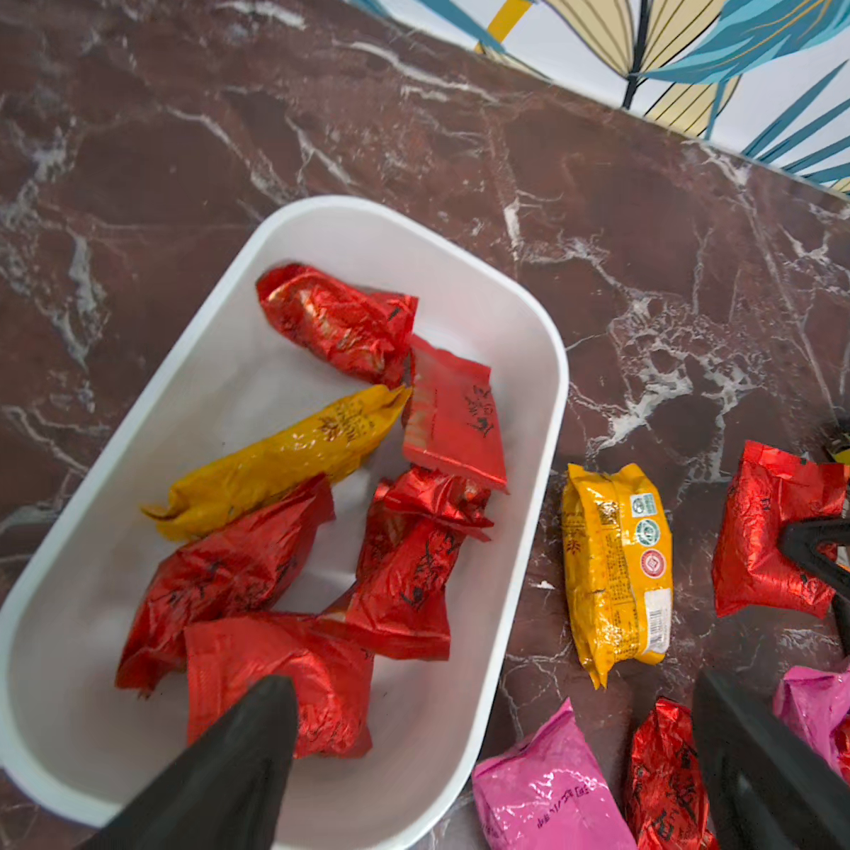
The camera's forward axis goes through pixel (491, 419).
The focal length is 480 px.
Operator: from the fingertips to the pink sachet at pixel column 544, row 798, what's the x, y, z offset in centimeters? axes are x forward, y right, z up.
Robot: (11.3, 2.2, -10.3)
